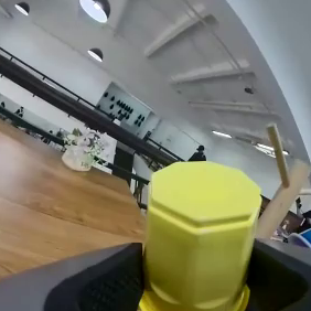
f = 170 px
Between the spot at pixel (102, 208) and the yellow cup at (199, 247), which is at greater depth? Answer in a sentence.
The spot at pixel (102, 208) is further away.

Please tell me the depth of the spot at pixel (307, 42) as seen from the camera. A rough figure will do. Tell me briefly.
1.3 m, roughly.

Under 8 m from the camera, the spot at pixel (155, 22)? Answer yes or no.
Yes.

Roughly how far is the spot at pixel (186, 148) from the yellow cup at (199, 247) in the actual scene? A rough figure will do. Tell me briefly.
approx 6.7 m

